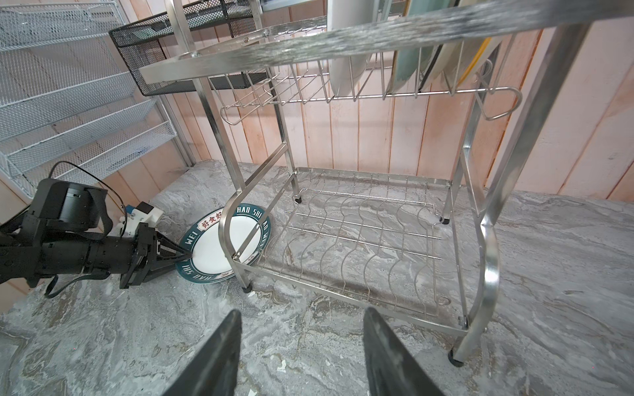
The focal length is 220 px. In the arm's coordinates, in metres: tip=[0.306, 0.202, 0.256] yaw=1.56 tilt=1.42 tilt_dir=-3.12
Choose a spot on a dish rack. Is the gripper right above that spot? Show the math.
Dish rack: pixel (360, 220)
Where the gripper would land: below the image
Gap right in the image ~ 0.076 m
Gap up in the image ~ 0.314 m
Image right, in the arm's axes = (cos(yaw), sin(yaw)) = (cos(1.56), sin(1.56)) = (0.011, 1.000)
Image up, in the arm's axes = (-sin(yaw), cos(yaw)) = (-1.000, 0.011)
Move = gap right * image right + gap up * image up = 0.076 * (0.011, 1.000) + 0.314 * (-1.000, 0.011) = (-0.313, 0.079) m
Target = tip + move = (0.306, 0.202) + (-0.313, 0.079) = (-0.007, 0.281) m
Length of the move = sqrt((-0.313)**2 + 0.079**2) = 0.323 m
Lined up (within 0.02 m)? 0.323 >= 0.02, so no
